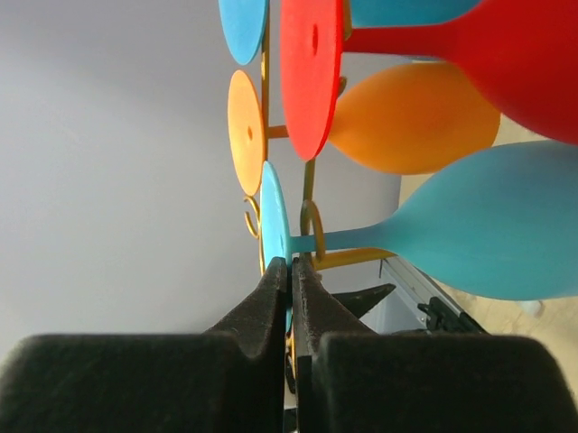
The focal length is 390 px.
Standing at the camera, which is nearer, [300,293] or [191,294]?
[300,293]

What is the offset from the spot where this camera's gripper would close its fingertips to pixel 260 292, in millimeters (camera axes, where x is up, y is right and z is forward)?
(-3, -8, -45)

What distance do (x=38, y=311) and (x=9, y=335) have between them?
73 millimetres

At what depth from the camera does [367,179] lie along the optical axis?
2.508ft

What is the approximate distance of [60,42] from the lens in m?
0.567

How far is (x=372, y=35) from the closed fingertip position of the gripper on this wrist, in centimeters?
8.2

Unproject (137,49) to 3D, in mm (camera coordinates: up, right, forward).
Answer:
(251, -227, 591)

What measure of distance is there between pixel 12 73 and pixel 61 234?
0.259m

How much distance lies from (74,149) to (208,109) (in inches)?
8.67

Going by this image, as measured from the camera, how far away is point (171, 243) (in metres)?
0.723

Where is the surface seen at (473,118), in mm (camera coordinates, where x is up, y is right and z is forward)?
(63, 119, 250)

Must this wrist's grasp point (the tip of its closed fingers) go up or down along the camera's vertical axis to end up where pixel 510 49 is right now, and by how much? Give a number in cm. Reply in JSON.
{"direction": "up", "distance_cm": 6.3}

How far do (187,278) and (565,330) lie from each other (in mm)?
605

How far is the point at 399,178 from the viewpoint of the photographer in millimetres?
779

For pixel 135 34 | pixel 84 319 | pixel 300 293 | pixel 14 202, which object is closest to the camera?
pixel 300 293

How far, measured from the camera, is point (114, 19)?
22.44 inches

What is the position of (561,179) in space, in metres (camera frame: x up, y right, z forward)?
(0.015, 0.107, 0.151)

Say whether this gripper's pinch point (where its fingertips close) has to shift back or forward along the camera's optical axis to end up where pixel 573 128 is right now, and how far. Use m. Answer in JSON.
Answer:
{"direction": "back", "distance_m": 0.031}

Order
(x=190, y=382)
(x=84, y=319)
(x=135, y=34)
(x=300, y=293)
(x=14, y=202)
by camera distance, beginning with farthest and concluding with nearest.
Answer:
(x=84, y=319) > (x=14, y=202) > (x=135, y=34) > (x=300, y=293) > (x=190, y=382)

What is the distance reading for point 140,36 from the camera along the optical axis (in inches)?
23.06

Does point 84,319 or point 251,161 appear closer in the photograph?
point 251,161

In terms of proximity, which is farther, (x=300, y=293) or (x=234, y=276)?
(x=234, y=276)

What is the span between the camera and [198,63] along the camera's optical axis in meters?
0.617

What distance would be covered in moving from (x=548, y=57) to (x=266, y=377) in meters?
0.109

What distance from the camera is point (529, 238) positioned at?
5.82 inches

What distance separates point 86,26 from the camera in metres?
0.566

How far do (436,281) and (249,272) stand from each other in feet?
1.157
